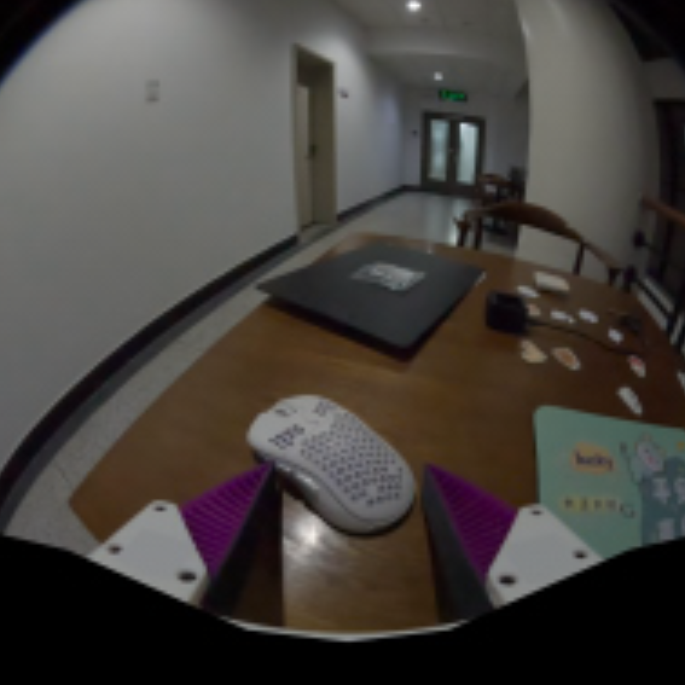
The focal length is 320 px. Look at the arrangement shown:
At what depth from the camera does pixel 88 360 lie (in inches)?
50.79

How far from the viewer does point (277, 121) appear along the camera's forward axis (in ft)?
7.153

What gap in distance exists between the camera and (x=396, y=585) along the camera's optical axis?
13.8 centimetres

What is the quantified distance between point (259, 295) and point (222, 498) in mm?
2195

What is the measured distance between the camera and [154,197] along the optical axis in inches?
56.58

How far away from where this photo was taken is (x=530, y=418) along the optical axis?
9.41 inches

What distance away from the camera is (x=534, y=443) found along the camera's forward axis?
216 millimetres

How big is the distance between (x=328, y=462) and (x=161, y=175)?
1.933 m

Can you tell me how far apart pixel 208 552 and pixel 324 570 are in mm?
102

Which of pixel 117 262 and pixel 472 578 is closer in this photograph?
pixel 472 578

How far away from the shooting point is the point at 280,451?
180 millimetres

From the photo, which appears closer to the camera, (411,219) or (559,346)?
(559,346)

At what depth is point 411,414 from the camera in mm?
251

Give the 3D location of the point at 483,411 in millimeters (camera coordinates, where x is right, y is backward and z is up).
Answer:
(122, -251, -59)

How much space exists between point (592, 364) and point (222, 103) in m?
2.384

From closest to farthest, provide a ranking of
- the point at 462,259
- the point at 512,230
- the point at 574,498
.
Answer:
the point at 574,498
the point at 462,259
the point at 512,230

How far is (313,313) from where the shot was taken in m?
0.394

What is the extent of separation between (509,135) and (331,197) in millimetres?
4503

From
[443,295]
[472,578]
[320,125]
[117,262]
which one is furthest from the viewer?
[320,125]

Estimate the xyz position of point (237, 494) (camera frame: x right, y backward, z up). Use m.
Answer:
(-0.045, -0.118, -0.064)

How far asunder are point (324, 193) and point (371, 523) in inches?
153.27

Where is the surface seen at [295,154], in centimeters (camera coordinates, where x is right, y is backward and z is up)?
(-46.5, -268.3, 184.4)

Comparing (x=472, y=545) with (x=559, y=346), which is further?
(x=559, y=346)
